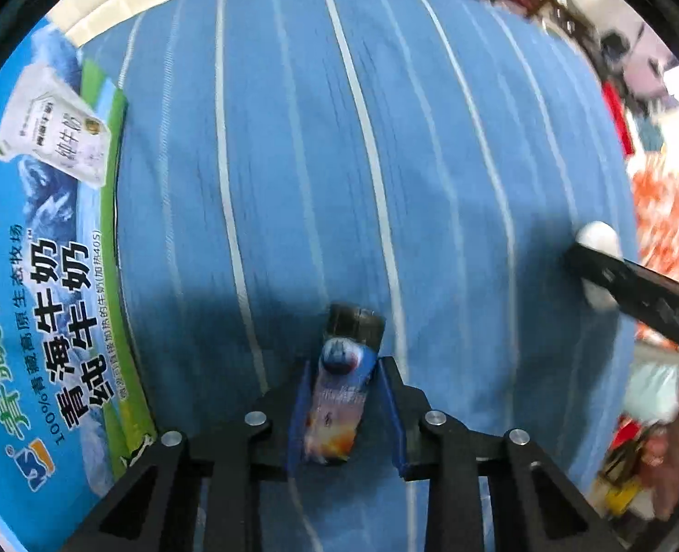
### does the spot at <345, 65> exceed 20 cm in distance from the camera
No.

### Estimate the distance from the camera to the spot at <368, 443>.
Estimated at 13 cm.

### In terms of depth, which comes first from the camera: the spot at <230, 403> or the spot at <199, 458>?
The spot at <199, 458>, it seems.

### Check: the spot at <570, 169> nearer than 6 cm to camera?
No.

